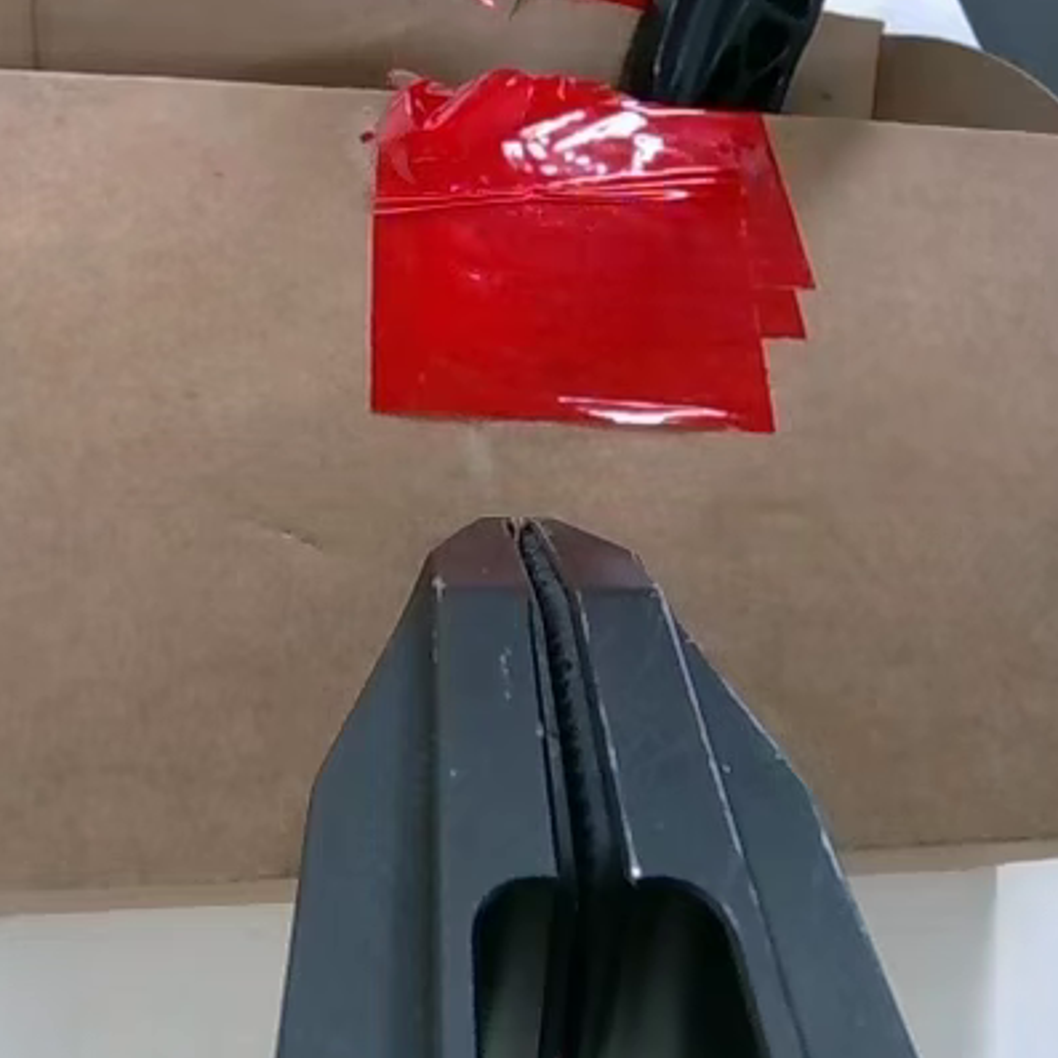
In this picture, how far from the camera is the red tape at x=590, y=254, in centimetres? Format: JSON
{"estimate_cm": 12.7}
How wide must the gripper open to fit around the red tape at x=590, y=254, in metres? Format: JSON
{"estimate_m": 0.053}
